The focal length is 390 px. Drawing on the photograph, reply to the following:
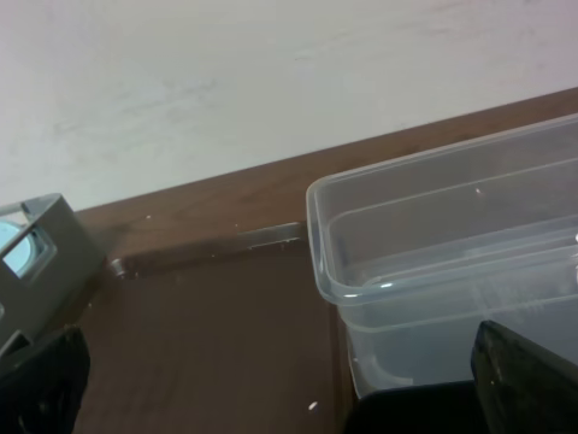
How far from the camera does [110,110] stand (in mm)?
593

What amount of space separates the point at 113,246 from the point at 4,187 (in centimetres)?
31.4

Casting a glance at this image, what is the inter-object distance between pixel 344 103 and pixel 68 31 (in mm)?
410

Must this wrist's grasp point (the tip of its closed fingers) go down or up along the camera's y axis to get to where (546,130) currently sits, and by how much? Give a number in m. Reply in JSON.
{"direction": "up", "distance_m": 0.096}

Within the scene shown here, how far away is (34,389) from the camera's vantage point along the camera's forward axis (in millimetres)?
75

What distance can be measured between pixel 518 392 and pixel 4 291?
42.8 cm

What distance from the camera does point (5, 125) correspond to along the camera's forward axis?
24.07 inches

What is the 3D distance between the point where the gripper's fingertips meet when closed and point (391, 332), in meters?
0.14

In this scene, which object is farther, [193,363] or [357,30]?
[357,30]

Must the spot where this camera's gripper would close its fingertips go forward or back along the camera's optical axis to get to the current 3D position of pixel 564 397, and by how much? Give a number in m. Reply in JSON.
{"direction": "back", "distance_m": 0.028}

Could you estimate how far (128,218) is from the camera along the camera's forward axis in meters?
0.60

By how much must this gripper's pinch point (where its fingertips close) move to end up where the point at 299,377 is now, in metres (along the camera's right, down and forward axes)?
(0.012, 0.081, 0.186)

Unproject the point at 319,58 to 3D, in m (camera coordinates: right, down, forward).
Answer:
(0.043, -0.222, 0.549)

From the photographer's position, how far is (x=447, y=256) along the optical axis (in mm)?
331

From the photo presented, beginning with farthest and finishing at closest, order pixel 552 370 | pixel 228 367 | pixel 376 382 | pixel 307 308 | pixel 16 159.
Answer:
pixel 16 159
pixel 307 308
pixel 228 367
pixel 376 382
pixel 552 370

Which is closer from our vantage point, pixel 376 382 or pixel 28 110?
pixel 376 382

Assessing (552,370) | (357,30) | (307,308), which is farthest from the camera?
(357,30)

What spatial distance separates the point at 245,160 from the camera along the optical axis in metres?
0.63

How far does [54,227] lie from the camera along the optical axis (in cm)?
44.0

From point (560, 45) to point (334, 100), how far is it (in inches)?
12.08

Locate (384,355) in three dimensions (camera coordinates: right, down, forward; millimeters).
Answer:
(56, 80, 230)

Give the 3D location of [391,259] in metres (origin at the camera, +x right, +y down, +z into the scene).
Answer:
(0.087, 0.036, 0.336)

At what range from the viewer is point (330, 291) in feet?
0.66

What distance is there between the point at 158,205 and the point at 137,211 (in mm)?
36

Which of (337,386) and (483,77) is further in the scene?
(483,77)

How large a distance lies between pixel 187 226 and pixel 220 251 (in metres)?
0.10

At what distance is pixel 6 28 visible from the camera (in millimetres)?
538
